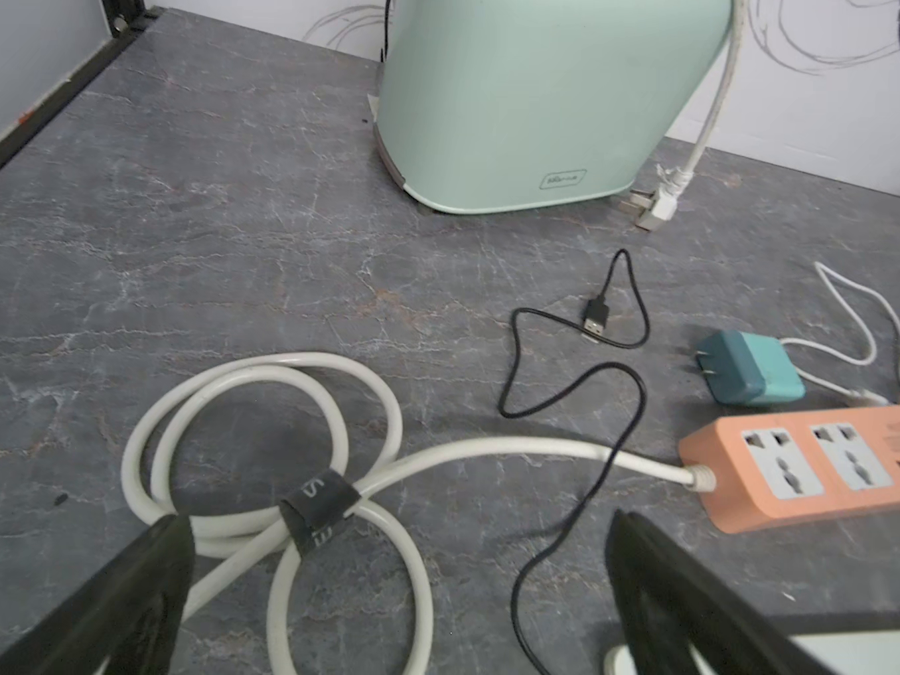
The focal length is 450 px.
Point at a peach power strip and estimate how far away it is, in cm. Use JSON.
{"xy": [828, 463], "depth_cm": 24.1}
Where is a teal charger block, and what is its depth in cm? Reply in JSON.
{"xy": [744, 361], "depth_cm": 27.8}
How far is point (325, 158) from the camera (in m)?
0.355
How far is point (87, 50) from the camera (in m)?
0.449
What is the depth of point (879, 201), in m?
0.494
